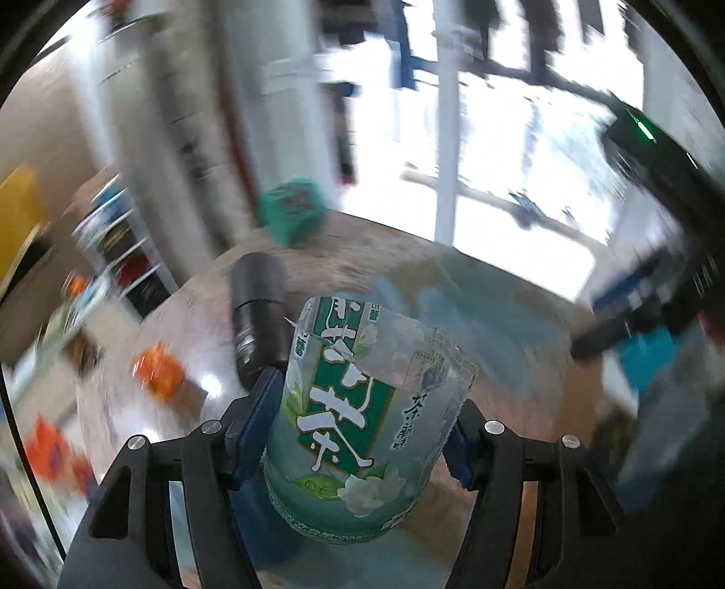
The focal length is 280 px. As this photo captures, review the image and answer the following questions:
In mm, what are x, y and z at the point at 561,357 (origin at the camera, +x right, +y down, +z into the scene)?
(248, 68, 266)

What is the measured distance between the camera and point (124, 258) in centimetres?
109.5

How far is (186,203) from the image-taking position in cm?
122.9

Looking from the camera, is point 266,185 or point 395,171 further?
point 395,171

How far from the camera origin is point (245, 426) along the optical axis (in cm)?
7.5

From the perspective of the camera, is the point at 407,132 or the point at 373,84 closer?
the point at 373,84

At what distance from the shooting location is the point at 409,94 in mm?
1927

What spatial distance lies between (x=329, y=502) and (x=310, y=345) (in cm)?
5.0

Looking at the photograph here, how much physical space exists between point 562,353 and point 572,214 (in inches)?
88.00

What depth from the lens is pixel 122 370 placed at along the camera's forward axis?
317 mm

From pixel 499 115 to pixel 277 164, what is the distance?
5.654 ft

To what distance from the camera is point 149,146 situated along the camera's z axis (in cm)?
92.9

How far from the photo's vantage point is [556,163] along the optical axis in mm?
1593

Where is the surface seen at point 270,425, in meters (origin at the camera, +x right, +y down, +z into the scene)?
(-0.031, 0.044, 0.088)

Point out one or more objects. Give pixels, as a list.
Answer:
- clear cut-off plastic bottle cup (367, 417)

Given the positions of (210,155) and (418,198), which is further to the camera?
(418,198)

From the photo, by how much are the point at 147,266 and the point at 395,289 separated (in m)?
1.524

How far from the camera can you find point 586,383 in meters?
0.235
